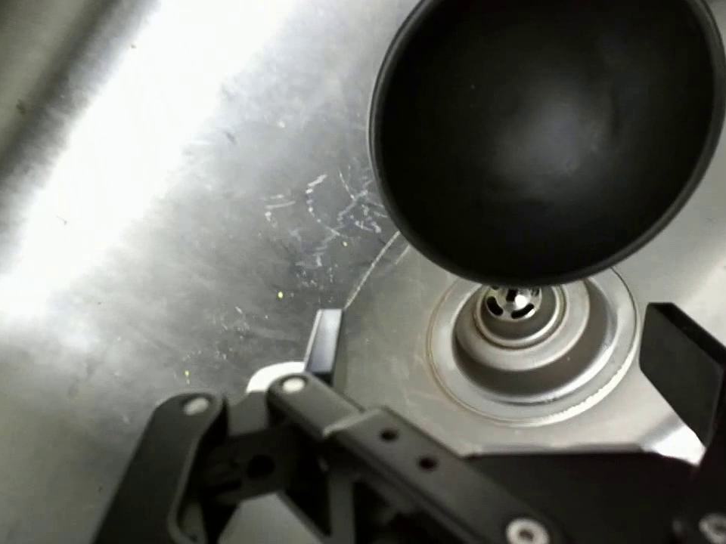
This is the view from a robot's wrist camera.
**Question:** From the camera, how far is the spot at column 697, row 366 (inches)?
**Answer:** 4.9 in.

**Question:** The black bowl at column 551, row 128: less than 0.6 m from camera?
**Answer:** Yes.

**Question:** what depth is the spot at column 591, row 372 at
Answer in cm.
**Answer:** 31.4 cm.

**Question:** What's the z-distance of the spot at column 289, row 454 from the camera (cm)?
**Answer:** 10.9 cm.

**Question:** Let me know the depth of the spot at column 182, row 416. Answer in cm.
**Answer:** 10.6 cm.

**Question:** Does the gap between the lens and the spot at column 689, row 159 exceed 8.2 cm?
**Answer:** Yes.

